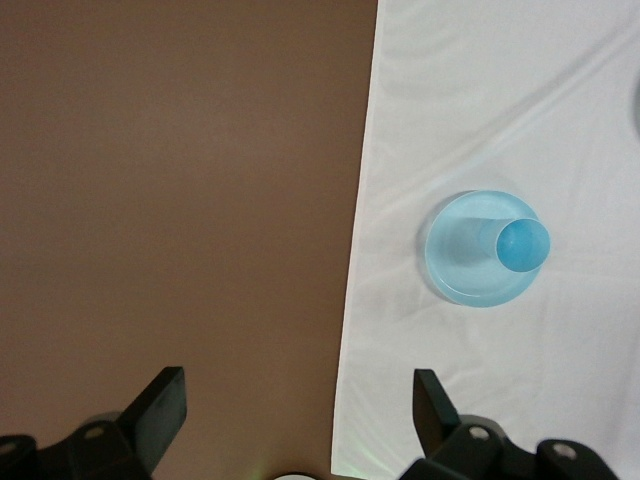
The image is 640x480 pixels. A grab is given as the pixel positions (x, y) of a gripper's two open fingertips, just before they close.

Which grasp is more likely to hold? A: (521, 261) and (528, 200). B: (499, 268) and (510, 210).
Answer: B

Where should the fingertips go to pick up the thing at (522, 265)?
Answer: [[496, 268], [520, 211]]

